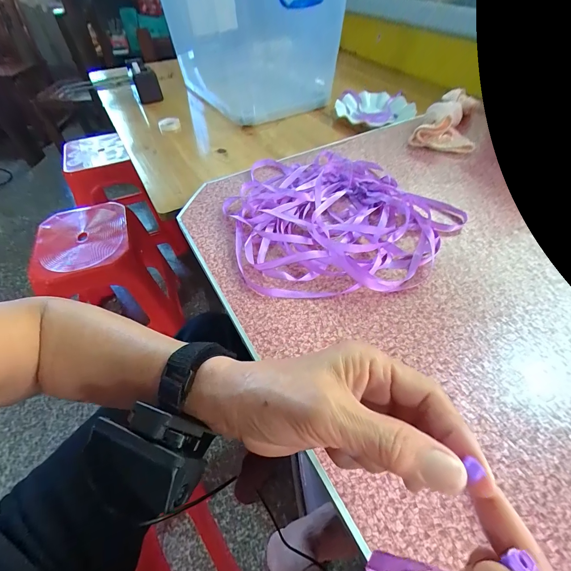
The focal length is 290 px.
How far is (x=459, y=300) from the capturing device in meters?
0.325

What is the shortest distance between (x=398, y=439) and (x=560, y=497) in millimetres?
190

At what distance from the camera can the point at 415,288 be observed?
335 millimetres

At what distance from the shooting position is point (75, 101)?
162.2 centimetres

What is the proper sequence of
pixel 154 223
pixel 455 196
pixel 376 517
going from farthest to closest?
pixel 154 223
pixel 455 196
pixel 376 517

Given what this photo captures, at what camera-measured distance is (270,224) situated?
39.9 centimetres

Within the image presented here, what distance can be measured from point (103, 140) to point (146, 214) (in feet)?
1.313

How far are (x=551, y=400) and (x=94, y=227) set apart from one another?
39.56 inches

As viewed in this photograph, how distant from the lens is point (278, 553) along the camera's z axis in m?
0.499

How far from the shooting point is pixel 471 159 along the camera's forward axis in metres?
0.509

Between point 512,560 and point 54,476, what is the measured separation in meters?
0.475

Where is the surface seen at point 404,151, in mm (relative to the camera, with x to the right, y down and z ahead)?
(212, -240, 526)

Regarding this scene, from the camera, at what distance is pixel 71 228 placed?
885mm

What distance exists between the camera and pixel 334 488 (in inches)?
8.69

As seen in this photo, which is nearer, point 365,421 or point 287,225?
point 365,421

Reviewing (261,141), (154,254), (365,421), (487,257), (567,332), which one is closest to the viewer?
(365,421)

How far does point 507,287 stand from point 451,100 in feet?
1.331

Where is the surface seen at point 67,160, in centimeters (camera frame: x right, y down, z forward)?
(-79.7, -45.7, 107.5)

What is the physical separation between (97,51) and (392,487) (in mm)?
2776

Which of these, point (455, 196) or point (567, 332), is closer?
point (567, 332)

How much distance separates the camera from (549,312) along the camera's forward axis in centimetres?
31.3

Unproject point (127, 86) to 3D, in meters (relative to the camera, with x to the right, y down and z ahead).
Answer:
(-0.455, -0.572, 0.846)

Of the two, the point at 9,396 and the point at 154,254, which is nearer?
the point at 9,396
